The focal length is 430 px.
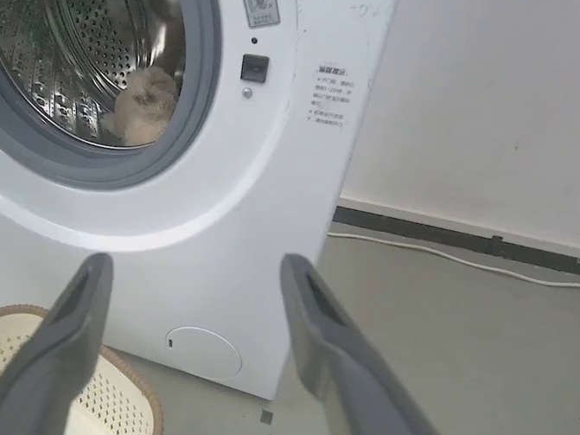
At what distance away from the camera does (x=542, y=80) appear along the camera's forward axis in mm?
869

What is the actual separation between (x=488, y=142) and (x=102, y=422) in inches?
33.99

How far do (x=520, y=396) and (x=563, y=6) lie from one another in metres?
0.639

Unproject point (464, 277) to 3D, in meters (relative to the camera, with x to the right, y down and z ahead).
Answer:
(0.360, 0.128, 0.998)

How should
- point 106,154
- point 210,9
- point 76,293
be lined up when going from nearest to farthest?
point 76,293
point 210,9
point 106,154

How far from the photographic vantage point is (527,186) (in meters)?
0.973

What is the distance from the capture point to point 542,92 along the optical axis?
34.55 inches

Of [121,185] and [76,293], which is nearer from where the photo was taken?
[76,293]

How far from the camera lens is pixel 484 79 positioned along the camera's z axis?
2.878 feet

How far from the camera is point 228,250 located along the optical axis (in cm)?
46.9

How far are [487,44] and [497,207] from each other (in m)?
0.335

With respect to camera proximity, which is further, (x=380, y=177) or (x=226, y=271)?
(x=380, y=177)

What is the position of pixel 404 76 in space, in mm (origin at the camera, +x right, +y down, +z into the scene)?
(208, -267, 888)

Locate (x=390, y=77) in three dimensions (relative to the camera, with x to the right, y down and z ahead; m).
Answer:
(0.183, -0.267, 0.889)

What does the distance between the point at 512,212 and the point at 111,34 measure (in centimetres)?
88.6

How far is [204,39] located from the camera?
37.1cm

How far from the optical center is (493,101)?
895 mm

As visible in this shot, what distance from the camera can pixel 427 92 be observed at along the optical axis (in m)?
0.900

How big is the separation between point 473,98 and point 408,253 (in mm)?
341

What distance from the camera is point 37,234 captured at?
19.86 inches

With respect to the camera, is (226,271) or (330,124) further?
(226,271)

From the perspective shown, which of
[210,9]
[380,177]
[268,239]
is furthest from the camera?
[380,177]

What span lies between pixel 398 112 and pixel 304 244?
56.5 centimetres
